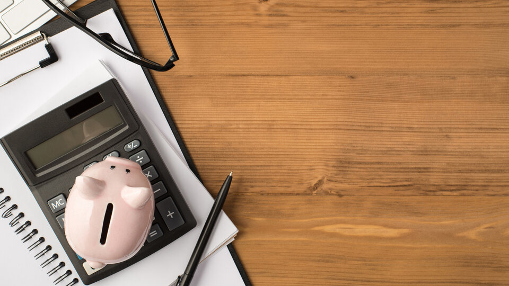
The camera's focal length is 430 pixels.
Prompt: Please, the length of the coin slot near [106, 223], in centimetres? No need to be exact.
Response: around 3 cm

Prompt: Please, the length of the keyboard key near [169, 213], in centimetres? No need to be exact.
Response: around 3 cm

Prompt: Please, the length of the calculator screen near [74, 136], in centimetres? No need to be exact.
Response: around 10 cm

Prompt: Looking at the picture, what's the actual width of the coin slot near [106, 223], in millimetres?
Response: around 6 mm

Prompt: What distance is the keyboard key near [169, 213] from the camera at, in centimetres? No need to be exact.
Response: around 43 cm

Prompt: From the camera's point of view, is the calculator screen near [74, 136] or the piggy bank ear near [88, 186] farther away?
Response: the calculator screen

